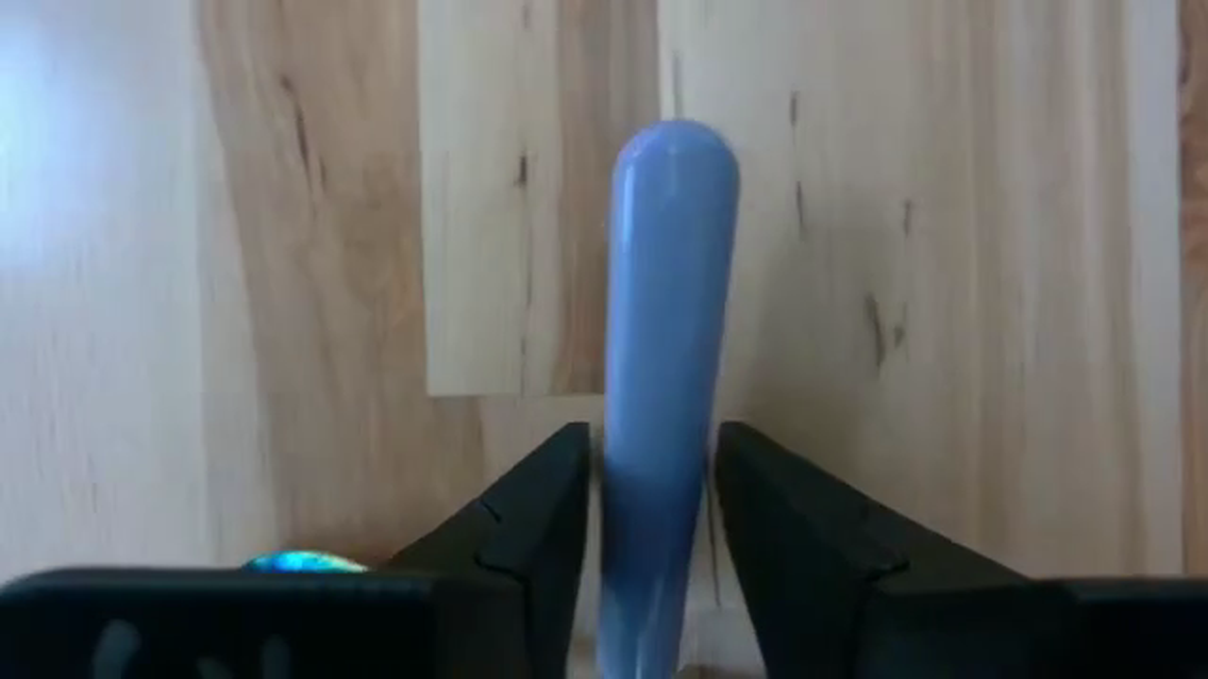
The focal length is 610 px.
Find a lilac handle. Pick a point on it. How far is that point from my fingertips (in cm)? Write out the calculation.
Where the fingertips would meet: pixel (664, 451), depth ≈ 11.0 cm
Lilac handle: pixel (676, 166), depth ≈ 7.8 cm
Forward = object depth − fingertip depth = 7.8 − 11.0 = -3.2 cm
Right of the fingertips ≈ -0.1 cm
Down from the fingertips ≈ -4.2 cm
Distance = √(forward² + right² + down²) = √((-3.2)² + (-0.1)² + (-4.2)²) = 5.3 cm
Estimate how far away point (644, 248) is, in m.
0.081
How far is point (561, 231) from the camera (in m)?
0.105
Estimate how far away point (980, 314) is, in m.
0.100
